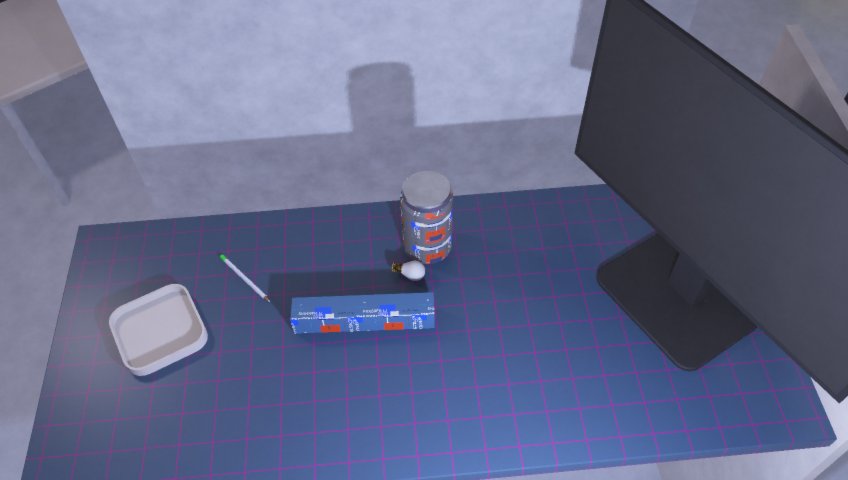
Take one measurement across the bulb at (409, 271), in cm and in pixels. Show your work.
Physical span: about 5.4 cm
Opposite edges: (392, 271), (424, 271)
Span in pixels = 424 - 392 = 32 px
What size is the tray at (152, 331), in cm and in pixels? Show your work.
Physical span: about 12.9 cm
Opposite edges: (118, 347), (197, 311)
Span in pixels = sqrt((197 - 118)^2 + (347 - 311)^2) = 87 px
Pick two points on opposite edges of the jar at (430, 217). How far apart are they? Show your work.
Physical span: about 8.0 cm
Opposite edges: (401, 217), (452, 217)
Span in pixels = 452 - 401 = 51 px
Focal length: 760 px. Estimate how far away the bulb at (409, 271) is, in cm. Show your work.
Depth = focal length * physical span / span in pixels = 760 * 5.4 / 32 = 128.2 cm
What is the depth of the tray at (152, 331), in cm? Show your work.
Depth = focal length * physical span / span in pixels = 760 * 12.9 / 87 = 112.7 cm
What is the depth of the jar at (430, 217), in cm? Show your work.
Depth = focal length * physical span / span in pixels = 760 * 8.0 / 51 = 119.2 cm
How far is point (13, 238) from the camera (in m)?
2.322
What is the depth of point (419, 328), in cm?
119.0
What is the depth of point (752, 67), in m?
2.732
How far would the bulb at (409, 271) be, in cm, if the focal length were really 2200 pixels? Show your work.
Depth = focal length * physical span / span in pixels = 2200 * 5.4 / 32 = 371.2 cm
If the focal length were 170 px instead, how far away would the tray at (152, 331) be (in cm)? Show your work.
Depth = focal length * physical span / span in pixels = 170 * 12.9 / 87 = 25.2 cm
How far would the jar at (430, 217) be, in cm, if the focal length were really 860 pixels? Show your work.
Depth = focal length * physical span / span in pixels = 860 * 8.0 / 51 = 134.9 cm
